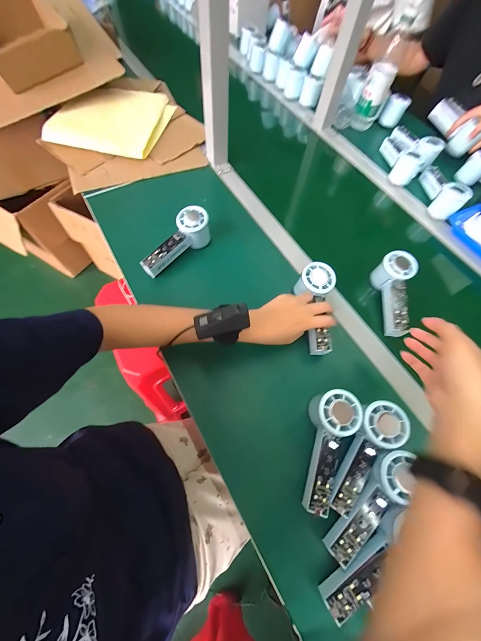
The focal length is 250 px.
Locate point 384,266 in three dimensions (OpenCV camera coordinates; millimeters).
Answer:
(263, -99, 461)

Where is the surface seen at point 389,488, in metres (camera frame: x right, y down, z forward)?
(0.179, 0.201, 0.303)

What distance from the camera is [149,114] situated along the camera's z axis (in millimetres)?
814

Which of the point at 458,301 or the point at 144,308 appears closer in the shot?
the point at 144,308

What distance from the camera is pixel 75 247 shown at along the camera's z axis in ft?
3.676

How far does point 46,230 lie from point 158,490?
1102 millimetres

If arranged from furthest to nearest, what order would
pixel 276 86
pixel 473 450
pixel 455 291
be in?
1. pixel 276 86
2. pixel 455 291
3. pixel 473 450

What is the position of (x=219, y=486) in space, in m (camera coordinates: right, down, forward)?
(-0.038, 0.308, 0.469)

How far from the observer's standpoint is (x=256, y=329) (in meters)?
0.364

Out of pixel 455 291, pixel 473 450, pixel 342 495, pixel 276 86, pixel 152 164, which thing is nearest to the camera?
pixel 473 450

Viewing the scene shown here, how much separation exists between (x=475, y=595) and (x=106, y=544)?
40.5 cm

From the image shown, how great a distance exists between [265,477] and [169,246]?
423 mm

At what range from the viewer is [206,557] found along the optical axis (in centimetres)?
41.2

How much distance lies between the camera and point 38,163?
85.0 cm

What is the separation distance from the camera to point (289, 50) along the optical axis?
2.488 feet

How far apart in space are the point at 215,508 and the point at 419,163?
84.0cm

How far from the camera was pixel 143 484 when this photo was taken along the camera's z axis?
1.350ft

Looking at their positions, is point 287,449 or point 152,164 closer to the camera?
point 287,449

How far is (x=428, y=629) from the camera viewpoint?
0.155 m

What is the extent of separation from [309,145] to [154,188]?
50.0 cm

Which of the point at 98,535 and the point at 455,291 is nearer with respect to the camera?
the point at 98,535

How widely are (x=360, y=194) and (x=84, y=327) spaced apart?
102.1 centimetres

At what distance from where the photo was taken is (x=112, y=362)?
1.056m
